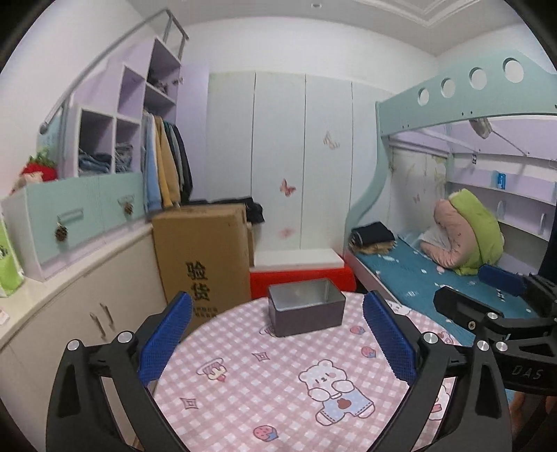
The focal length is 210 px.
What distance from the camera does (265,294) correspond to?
146.8 centimetres

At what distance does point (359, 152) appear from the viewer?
1.605 m

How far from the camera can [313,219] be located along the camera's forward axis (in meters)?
1.742

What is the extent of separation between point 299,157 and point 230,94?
769 millimetres

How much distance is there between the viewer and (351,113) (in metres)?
1.514

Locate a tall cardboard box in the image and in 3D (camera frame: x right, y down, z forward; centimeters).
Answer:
(206, 253), at (-34.7, 9.7, 97.5)

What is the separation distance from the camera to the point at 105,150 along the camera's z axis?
0.691 meters

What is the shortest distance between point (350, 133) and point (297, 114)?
1.516 ft

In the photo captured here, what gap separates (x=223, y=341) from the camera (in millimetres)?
371

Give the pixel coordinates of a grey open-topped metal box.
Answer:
(306, 305)

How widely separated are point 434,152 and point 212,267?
2154mm

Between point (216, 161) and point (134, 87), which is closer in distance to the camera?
point (134, 87)

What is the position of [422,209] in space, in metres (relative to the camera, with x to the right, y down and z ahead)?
(1.395, -0.228, 1.762)

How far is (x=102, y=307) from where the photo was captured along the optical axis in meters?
0.531

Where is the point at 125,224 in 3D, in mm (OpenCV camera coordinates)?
(-752, -44, 858)

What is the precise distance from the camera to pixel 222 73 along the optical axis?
1354 millimetres

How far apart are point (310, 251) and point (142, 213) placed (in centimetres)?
127.3

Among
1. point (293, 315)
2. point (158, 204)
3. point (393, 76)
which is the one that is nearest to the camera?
point (293, 315)

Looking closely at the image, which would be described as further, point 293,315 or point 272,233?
point 272,233
